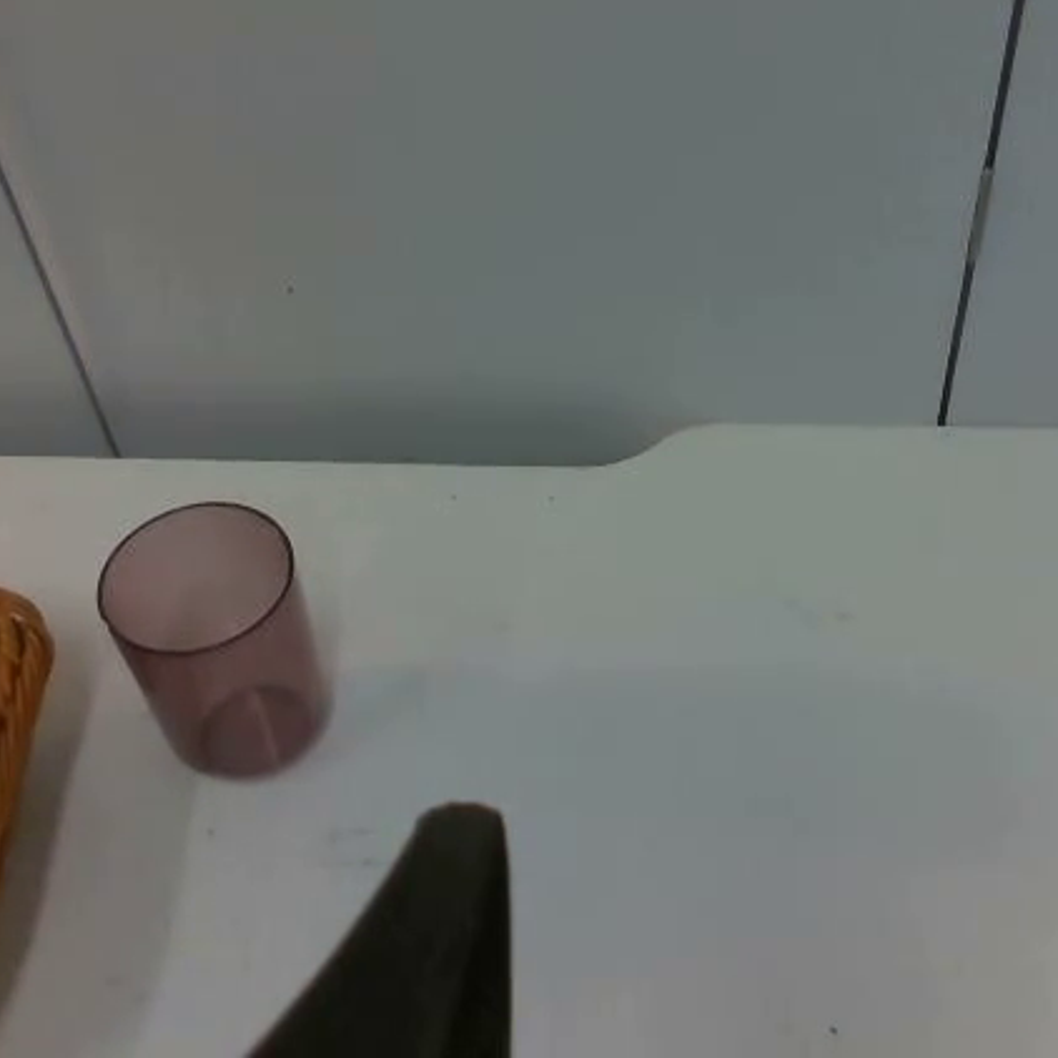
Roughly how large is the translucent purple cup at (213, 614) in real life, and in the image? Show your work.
True size ~ 10.7 cm
Edges: (163, 515), (288, 764)
Size in pixels = sqrt((288 - 163)**2 + (764 - 515)**2) = 279 px
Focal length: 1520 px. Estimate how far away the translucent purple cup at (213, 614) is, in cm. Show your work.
Depth = focal length * true size / size in pixels = 1520 * 10.7 / 279 = 58.3 cm
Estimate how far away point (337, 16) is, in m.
0.575
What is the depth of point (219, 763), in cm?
57.9
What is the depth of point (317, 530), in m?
0.684
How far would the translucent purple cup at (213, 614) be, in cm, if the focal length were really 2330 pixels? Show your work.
Depth = focal length * true size / size in pixels = 2330 * 10.7 / 279 = 89.4 cm
